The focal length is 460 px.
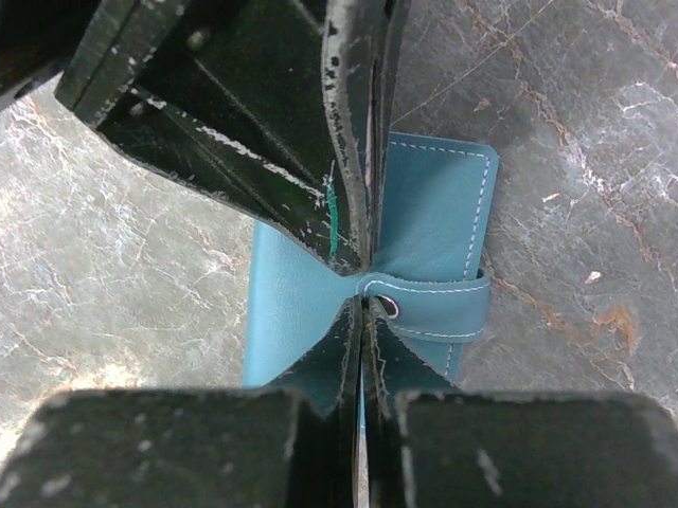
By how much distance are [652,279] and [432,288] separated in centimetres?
8.2

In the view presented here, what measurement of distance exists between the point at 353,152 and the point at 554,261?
0.099 m

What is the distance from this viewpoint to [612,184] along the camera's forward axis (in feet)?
0.493

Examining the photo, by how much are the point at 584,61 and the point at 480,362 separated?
11.0 cm

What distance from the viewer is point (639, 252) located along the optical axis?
0.505ft

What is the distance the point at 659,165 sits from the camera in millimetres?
147

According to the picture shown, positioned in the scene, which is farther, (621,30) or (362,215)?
(621,30)

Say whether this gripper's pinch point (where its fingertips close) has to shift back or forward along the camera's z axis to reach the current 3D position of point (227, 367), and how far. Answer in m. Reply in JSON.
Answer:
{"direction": "forward", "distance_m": 0.031}

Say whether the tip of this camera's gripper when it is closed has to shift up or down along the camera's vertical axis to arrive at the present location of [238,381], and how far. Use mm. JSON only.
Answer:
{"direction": "down", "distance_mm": 33}

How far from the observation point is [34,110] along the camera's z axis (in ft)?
0.547

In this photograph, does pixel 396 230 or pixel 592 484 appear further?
pixel 396 230

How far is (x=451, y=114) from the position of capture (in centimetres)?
15.1

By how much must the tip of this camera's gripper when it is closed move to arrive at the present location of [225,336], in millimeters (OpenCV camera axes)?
(-51, 14, 28)

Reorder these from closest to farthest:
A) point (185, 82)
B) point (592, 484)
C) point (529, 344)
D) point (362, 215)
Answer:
point (592, 484) → point (185, 82) → point (362, 215) → point (529, 344)

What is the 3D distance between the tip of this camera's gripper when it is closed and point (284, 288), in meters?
0.030

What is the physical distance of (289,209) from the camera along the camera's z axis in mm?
126

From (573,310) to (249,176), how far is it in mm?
123

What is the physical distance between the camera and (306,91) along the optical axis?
92 millimetres

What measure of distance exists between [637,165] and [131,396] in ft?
0.549

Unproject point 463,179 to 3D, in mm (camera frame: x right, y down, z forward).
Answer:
(39, -23, 141)

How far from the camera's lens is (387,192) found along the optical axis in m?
0.145

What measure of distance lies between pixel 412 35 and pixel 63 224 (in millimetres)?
142

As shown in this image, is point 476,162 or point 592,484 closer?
point 592,484

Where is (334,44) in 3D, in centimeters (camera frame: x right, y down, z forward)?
(-0.1, -3.2, 7.0)

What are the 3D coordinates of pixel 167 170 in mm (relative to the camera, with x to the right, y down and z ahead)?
(-42, -21, 116)

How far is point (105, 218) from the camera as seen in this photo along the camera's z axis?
0.566 ft

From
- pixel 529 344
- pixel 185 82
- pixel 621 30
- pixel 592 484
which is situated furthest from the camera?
pixel 529 344
